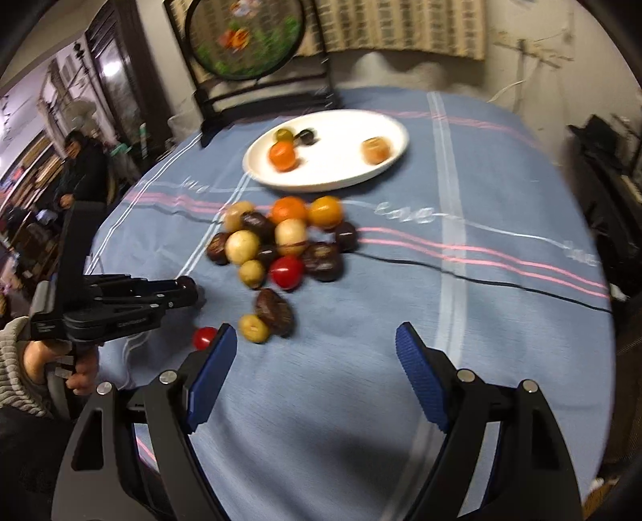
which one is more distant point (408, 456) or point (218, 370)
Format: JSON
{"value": "point (408, 456)"}
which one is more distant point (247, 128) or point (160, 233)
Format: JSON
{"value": "point (247, 128)"}
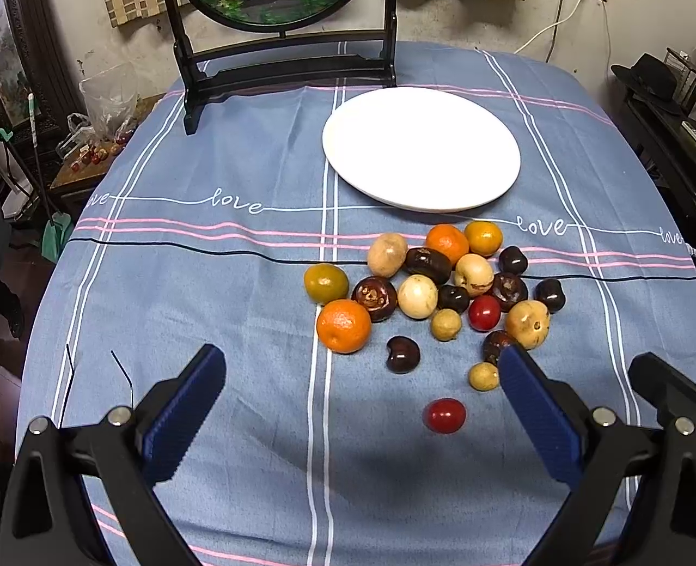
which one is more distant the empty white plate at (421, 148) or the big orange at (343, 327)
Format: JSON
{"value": "empty white plate"}
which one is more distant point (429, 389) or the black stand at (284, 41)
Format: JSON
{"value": "black stand at (284, 41)"}
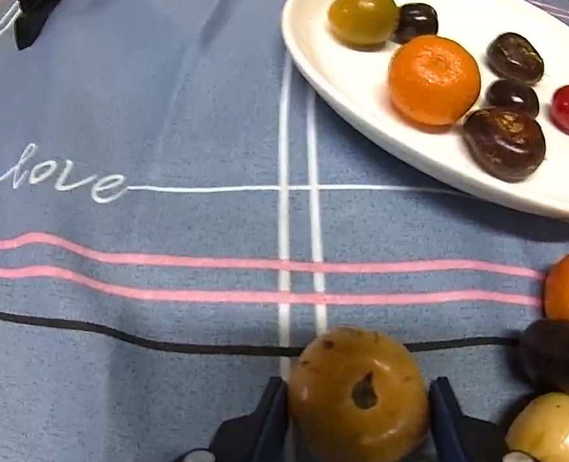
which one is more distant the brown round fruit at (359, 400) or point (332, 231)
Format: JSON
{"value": "point (332, 231)"}
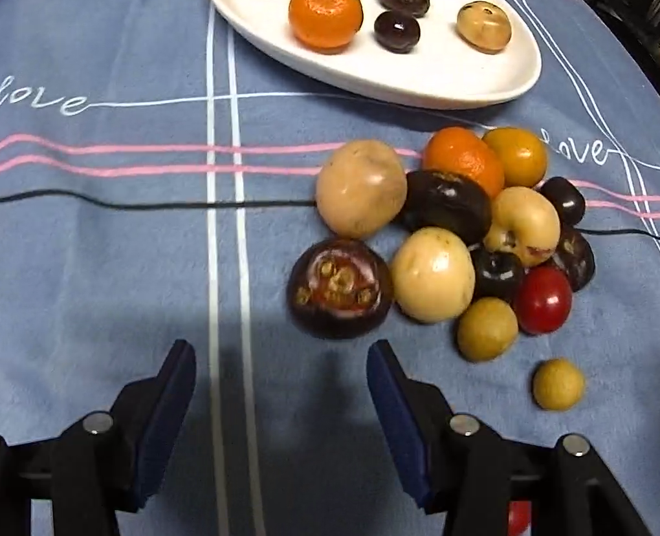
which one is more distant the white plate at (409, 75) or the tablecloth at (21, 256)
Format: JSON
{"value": "white plate"}
